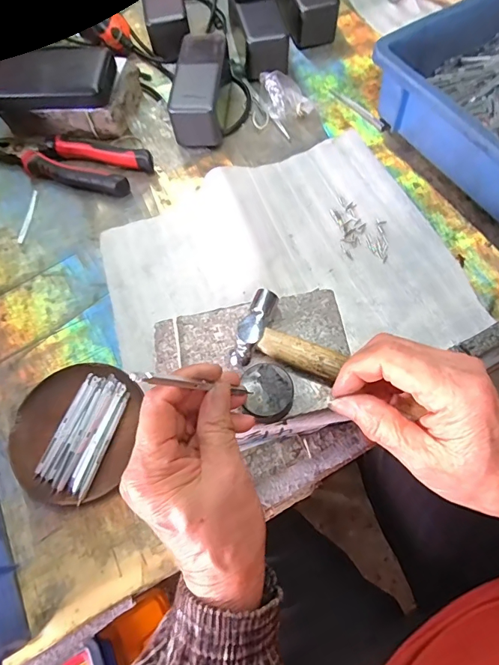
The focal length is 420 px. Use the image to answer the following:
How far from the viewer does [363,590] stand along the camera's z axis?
0.414 metres

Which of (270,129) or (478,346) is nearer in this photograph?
(478,346)

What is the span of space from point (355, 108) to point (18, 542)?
0.563 m

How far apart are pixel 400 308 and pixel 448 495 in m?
0.204

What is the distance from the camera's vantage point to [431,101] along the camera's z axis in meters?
0.399

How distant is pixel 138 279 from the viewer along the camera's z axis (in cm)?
42.4

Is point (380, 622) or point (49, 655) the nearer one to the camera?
point (49, 655)

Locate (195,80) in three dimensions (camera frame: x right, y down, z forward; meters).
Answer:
(-0.059, -0.277, 0.463)

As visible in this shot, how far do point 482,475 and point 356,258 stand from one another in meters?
0.258

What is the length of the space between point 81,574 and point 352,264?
0.356m

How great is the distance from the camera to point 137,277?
425mm

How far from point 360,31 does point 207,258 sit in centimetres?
40.3

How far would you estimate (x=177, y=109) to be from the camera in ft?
1.496

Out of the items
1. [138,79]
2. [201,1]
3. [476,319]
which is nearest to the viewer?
[476,319]

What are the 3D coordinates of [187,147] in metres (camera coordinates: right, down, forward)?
(-0.072, -0.214, 0.488)

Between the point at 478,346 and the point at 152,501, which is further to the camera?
the point at 478,346

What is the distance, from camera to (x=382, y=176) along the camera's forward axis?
459 mm

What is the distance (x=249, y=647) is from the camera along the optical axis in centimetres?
20.3

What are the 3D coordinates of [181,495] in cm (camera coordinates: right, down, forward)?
(-3.3, 8.0, 20.8)

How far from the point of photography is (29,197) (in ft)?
1.599

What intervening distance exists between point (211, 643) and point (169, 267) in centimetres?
32.1

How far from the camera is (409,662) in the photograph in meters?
0.287

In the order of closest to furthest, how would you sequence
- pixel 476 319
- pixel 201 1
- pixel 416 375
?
pixel 416 375, pixel 476 319, pixel 201 1
